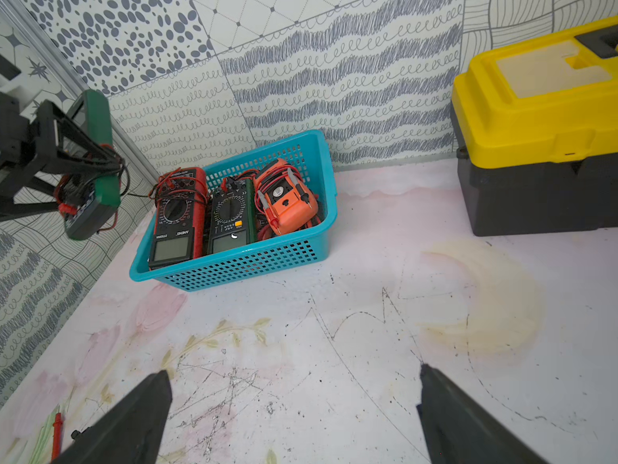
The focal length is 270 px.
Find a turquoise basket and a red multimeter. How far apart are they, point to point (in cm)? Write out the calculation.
Turquoise basket: at (289, 247), depth ≈ 39.4 cm
Red multimeter: at (180, 189), depth ≈ 47.4 cm
Difference across the image ≈ 21.3 cm
Depth difference = 47.4 − 39.4 = 8.0 cm
Total distance = √(difference across the image² + depth difference²) = √(21.3² + 8.0²) = 22.8 cm
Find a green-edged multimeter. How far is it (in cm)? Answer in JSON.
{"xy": [234, 227], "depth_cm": 45.6}
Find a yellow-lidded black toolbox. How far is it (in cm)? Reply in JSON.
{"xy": [564, 101], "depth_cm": 23.8}
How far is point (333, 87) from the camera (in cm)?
50.0
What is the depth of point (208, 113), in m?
0.620
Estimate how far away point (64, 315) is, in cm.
62.6
